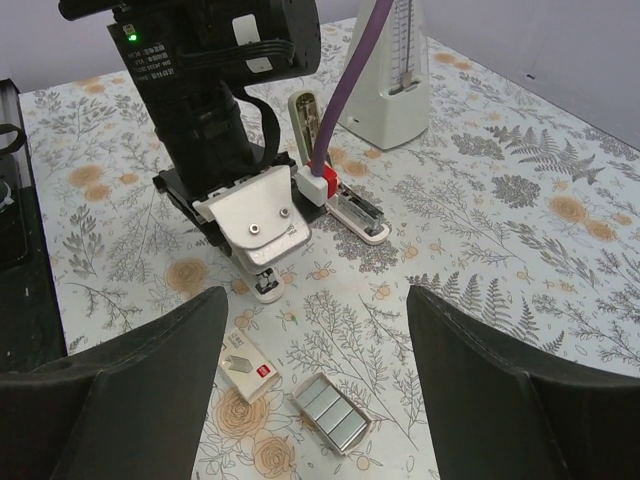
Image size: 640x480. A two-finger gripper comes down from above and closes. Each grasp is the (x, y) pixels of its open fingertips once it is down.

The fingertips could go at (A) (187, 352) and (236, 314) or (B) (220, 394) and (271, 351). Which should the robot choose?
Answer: B

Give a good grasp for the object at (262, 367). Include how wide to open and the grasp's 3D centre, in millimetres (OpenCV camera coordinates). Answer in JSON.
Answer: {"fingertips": [[216, 389], [268, 347]], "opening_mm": 52, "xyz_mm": [-62, 100, 318]}

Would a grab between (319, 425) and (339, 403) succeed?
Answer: No

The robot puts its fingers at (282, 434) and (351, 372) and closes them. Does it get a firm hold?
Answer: Yes

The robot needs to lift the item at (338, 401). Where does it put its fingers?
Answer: [[304, 440], [353, 389]]

